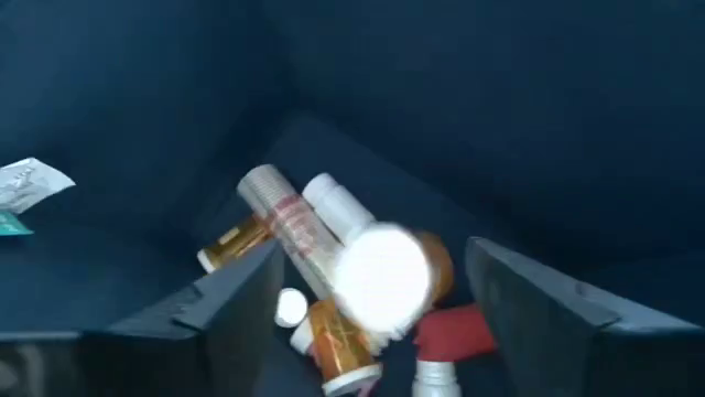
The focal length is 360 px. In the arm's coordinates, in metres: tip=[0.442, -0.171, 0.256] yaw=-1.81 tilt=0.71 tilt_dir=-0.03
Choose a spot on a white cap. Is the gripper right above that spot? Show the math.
White cap: pixel (294, 318)
Where the gripper would land: (407, 302)
Error right in the image ≈ -0.098 m
Error up in the image ≈ -0.015 m
Image right, in the arm's axes = (cos(yaw), sin(yaw)) = (cos(-1.81), sin(-1.81)) = (-0.237, -0.972)
Image up, in the arm's axes = (-sin(yaw), cos(yaw)) = (0.972, -0.237)
Move = error right * image right + error up * image up = -0.098 * (-0.237, -0.972) + (-0.015) * (0.972, -0.237) = (0.009, 0.099) m
New position = tip + move = (0.442, -0.171) + (0.009, 0.099) = (0.451, -0.072) m
Length of the move = sqrt(0.009^2 + 0.099^2) = 0.099 m
Lined up (within 0.02 m)? 0.099 >= 0.02, so no
